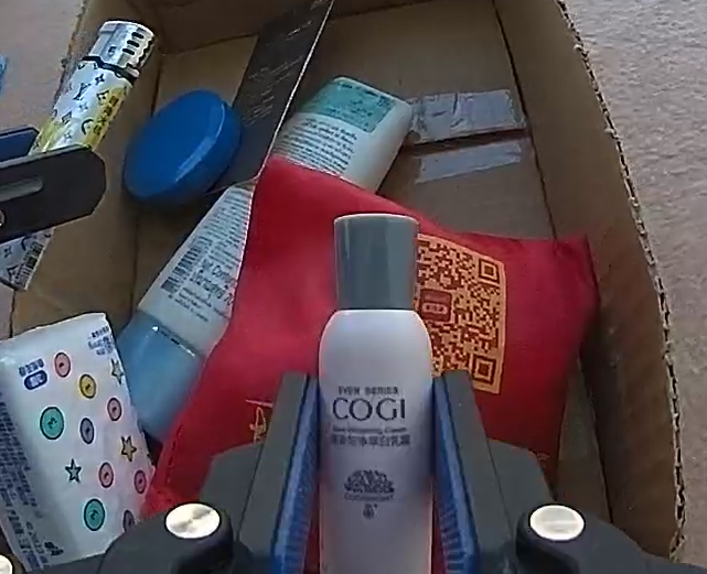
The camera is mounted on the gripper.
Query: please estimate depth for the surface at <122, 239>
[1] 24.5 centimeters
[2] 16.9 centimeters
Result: 1
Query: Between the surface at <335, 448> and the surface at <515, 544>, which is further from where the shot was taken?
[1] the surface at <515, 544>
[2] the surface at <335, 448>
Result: 2
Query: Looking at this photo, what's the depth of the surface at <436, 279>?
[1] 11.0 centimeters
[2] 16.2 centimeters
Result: 2
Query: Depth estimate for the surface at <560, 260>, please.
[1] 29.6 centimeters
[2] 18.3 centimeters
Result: 2
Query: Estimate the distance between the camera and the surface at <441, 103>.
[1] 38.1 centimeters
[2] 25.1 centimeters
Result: 2
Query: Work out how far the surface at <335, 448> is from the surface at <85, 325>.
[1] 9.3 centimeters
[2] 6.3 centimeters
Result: 1
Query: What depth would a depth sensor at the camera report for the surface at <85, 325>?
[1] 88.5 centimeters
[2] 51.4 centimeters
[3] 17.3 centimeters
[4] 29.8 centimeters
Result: 3
